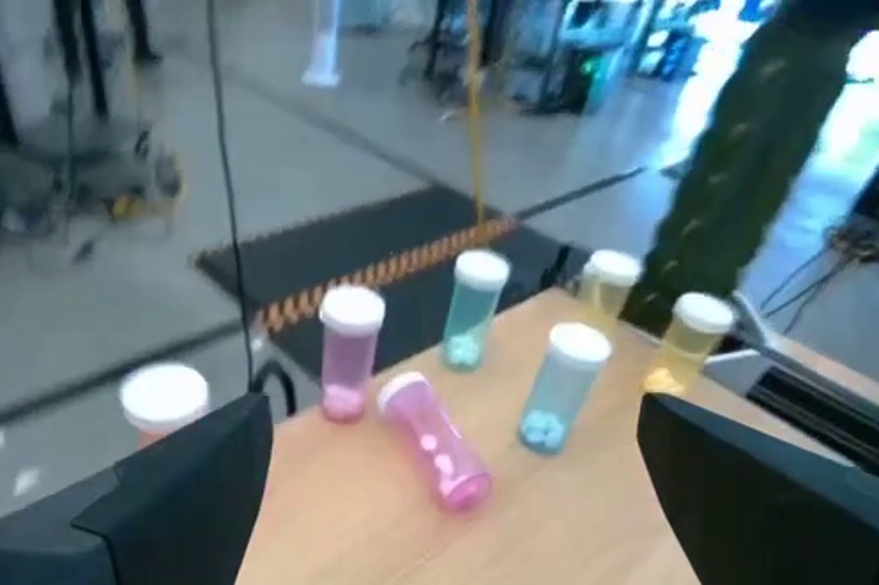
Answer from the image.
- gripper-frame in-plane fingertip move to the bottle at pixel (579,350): 7 centimetres to the right / 4 centimetres down
